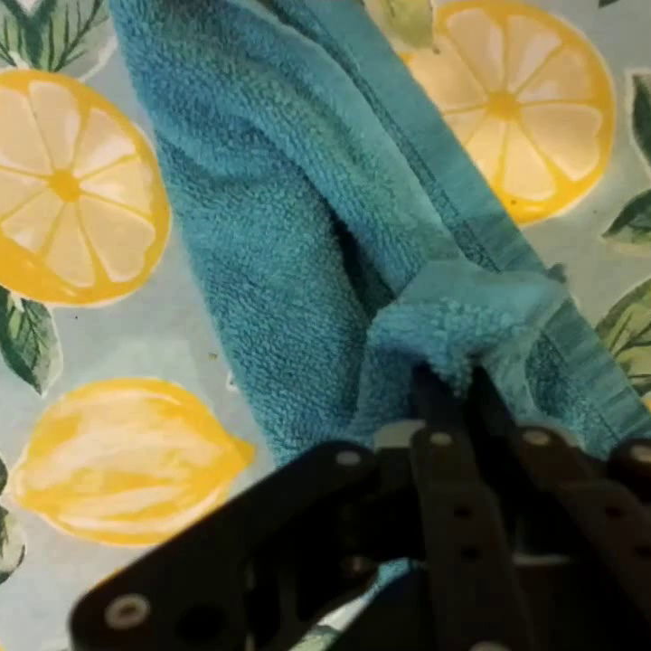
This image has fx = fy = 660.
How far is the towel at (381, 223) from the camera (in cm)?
21.7
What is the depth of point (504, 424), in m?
0.136
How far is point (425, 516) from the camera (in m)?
0.098
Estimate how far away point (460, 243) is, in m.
0.219
